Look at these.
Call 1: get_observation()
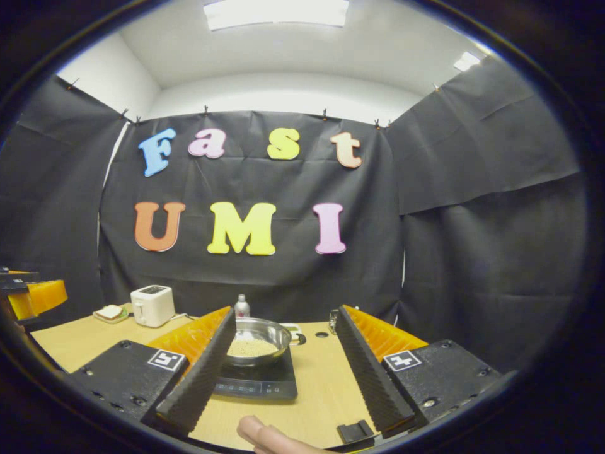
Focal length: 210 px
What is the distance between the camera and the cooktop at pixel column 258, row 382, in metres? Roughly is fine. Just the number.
0.34
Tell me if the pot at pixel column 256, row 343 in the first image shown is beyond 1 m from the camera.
No
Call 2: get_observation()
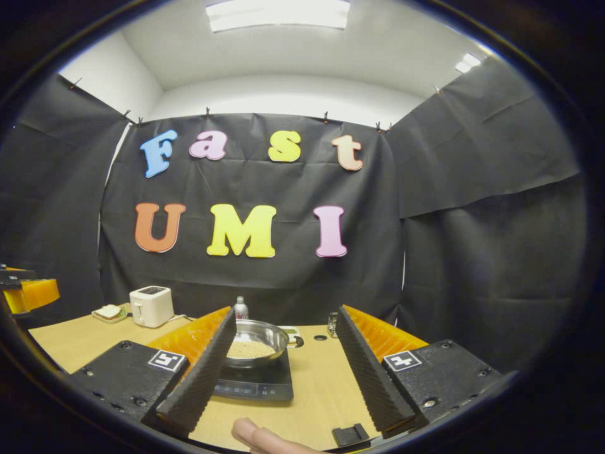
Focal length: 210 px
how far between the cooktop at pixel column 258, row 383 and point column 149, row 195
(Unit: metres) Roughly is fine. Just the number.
1.22
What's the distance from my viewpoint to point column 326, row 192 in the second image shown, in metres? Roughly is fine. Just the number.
1.16
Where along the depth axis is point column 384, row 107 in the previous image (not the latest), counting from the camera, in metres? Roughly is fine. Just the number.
1.66
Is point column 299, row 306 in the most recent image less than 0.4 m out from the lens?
No
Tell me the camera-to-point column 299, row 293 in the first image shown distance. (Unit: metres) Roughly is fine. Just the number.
1.01
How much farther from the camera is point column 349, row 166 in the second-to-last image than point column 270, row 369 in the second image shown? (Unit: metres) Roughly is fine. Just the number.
0.79
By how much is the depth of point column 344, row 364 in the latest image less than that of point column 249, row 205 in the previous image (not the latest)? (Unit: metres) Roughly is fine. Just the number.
0.62
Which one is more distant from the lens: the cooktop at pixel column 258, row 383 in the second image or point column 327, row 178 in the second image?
point column 327, row 178 in the second image
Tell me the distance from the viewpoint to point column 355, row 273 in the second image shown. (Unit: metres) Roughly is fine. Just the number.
1.05
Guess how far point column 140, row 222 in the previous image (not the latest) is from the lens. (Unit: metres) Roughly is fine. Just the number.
0.90
